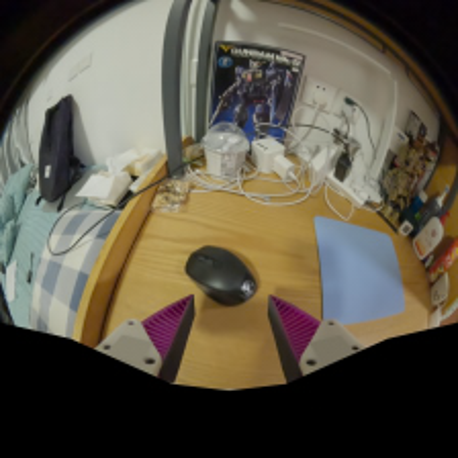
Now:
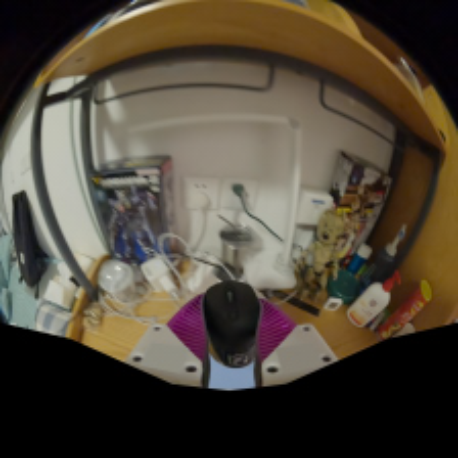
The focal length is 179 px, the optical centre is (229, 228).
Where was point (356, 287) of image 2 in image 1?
[416, 224]
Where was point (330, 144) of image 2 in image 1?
[406, 102]
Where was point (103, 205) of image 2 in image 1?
[224, 71]
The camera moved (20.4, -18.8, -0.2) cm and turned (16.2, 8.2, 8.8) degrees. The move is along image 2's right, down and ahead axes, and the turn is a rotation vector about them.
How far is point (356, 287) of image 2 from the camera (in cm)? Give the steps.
In image 1: (416, 224)
Lens distortion: too large to triangulate
Estimated depth ~ 43.1 cm
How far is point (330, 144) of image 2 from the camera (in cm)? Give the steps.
In image 1: (406, 102)
Lens distortion: too large to triangulate
Estimated depth ~ 36.2 cm
